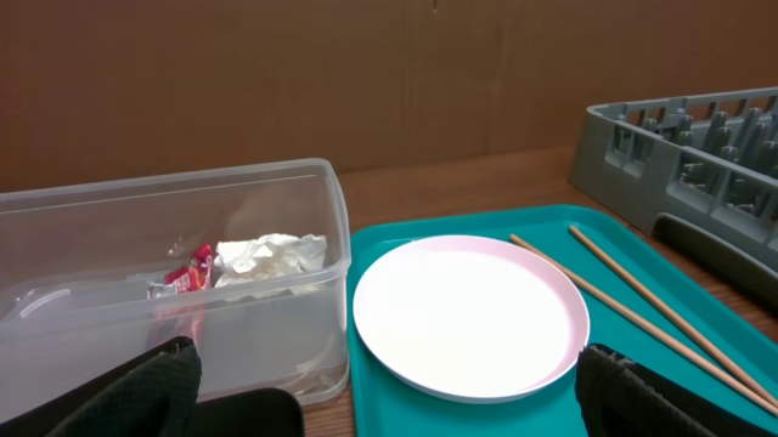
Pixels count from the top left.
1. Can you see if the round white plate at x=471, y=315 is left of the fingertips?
no
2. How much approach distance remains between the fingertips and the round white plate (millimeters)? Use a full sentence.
Along the gripper's pointing direction, the round white plate lies ahead of the fingertips by 195 millimetres.
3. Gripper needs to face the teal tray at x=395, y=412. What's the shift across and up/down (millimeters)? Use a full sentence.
The lateral and vertical move bringing the gripper in line with the teal tray is 4 millimetres right and 161 millimetres down.
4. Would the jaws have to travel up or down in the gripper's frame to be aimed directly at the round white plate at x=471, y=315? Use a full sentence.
For pointing at the round white plate at x=471, y=315, the required vertical shift in the end effector's frame is down.
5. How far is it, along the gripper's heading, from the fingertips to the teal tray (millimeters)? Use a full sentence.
Counting only the direction the gripper points, the teal tray is ahead of the jaw tips by 110 millimetres.
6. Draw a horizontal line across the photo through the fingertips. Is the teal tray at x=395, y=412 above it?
No.
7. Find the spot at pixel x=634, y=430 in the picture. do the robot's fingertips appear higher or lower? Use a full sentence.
The robot's fingertips are higher in the picture.
